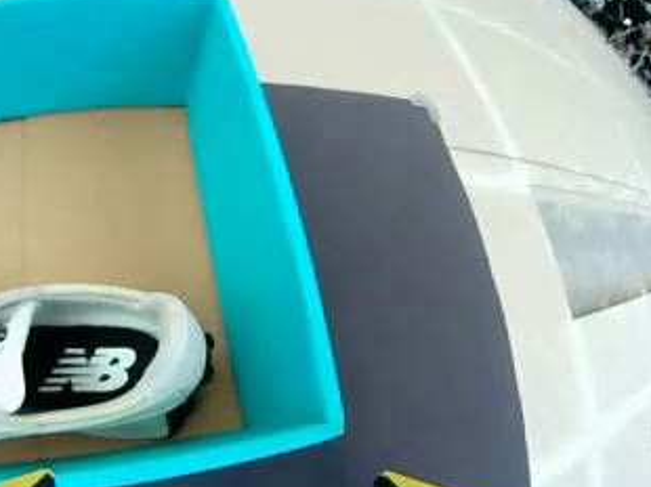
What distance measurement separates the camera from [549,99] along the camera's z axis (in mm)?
2633

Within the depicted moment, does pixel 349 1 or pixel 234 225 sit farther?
pixel 349 1

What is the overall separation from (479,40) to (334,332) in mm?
2708

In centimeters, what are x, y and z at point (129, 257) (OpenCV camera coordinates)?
(-14.6, 0.8, 30.9)

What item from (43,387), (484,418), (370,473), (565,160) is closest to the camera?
(43,387)

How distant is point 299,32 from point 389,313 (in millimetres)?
1630

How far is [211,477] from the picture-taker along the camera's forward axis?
0.28 metres

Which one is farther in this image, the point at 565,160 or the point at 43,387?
the point at 565,160

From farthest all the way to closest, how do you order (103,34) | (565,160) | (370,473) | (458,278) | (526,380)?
(565,160) > (526,380) > (458,278) > (370,473) > (103,34)

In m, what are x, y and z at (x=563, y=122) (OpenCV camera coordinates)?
(1.635, -0.854, 2.607)

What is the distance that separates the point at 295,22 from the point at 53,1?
1709mm

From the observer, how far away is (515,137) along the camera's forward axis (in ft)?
7.09

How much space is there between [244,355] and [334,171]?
221 millimetres

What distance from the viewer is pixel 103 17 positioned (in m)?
0.26

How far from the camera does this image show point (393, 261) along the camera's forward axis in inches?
16.77

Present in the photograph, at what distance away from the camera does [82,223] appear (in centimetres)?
30.2

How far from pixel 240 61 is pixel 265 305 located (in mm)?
150

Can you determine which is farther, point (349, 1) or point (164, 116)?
point (349, 1)

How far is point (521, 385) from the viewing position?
1520 millimetres

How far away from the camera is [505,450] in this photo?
0.41 meters

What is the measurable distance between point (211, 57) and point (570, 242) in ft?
7.38

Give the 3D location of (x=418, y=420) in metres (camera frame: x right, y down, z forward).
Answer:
(0.090, 0.153, 0.370)

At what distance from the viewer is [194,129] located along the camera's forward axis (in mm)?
358
